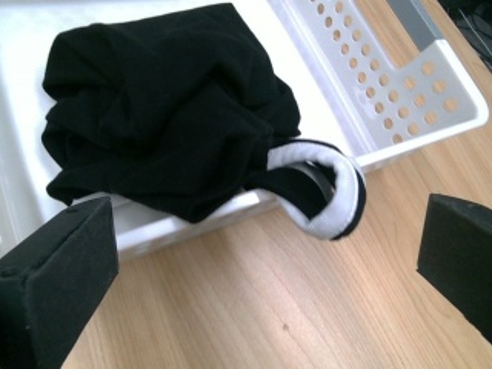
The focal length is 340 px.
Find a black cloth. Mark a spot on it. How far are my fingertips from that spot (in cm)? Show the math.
Where the fingertips would meet: at (262, 203), depth: about 11.2 cm
Black cloth: at (174, 109), depth: about 15.4 cm
Ahead = object depth - fingertip depth = 15.4 - 11.2 = 4.2 cm
Right of the fingertips: about -3.7 cm
Down from the fingertips: about -4.1 cm
Distance = sqrt(ahead^2 + right^2 + down^2) = sqrt(4.2^2 + (-3.7)^2 + (-4.1)^2) = 6.9 cm
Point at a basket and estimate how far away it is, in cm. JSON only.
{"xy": [380, 109], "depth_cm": 27.1}
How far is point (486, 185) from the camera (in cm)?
30.9
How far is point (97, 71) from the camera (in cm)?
18.3
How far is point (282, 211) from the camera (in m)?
0.23
